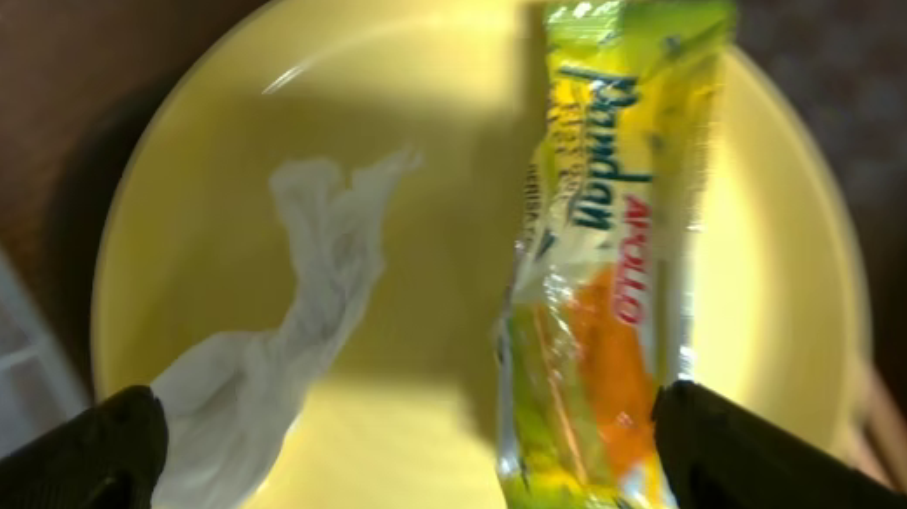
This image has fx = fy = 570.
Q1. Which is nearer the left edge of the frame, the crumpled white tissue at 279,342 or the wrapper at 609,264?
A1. the crumpled white tissue

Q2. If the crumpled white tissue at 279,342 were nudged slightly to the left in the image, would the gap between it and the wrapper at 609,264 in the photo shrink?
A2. no

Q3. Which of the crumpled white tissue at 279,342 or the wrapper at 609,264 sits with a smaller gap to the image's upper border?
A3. the wrapper

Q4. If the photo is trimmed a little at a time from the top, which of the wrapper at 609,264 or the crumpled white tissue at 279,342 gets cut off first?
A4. the wrapper

